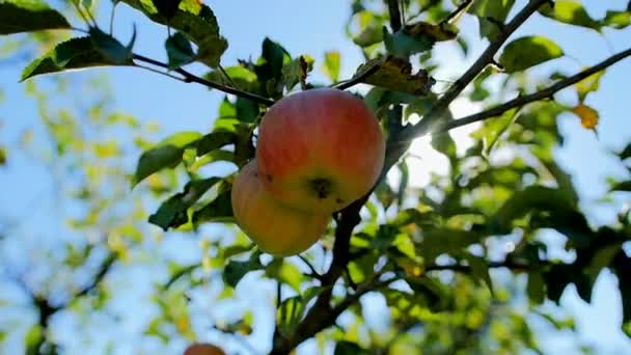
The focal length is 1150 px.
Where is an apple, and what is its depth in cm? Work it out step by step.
Location: (320, 149)
Edges: (258, 163), (383, 136)
Apparent size = √((383 - 258)² + (163 - 136)²) = 128 px
Physical size ≈ 7.6 cm
Depth = focal length · physical size / apparent size = 1150 · 7.6 / 128 = 68.3 cm
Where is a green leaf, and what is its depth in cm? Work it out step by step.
Location: (67, 58)
Edges: (24, 69), (130, 60)
Apparent size = √((130 - 24)² + (69 - 60)²) = 106 px
Physical size ≈ 6.3 cm
Depth = focal length · physical size / apparent size = 1150 · 6.3 / 106 = 68.3 cm
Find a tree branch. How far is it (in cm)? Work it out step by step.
Location: (208, 82)
Edges: (134, 56), (273, 104)
Apparent size = √((273 - 134)² + (104 - 56)²) = 147 px
Physical size ≈ 8.9 cm
Depth = focal length · physical size / apparent size = 1150 · 8.9 / 147 = 69.6 cm
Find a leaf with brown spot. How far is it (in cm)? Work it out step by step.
Location: (395, 76)
Edges: (358, 67), (433, 84)
Apparent size = √((433 - 358)² + (84 - 67)²) = 77 px
Physical size ≈ 4.6 cm
Depth = focal length · physical size / apparent size = 1150 · 4.6 / 77 = 68.7 cm
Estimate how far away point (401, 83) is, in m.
0.701
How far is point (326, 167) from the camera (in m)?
0.683
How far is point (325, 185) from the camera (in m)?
0.693
